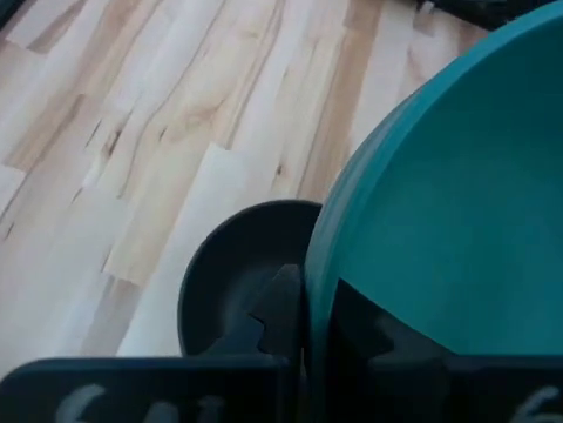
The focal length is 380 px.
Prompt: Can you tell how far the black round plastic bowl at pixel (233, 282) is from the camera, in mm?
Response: That's 267 mm.

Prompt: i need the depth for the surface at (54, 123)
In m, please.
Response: Close to 0.335 m.

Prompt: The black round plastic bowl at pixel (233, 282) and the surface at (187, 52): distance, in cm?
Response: Approximately 26.3 cm.

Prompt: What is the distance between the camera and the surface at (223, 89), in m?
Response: 0.393 m from the camera.

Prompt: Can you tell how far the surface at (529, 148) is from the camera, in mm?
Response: Approximately 135 mm.

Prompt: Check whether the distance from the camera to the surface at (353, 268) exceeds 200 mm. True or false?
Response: False

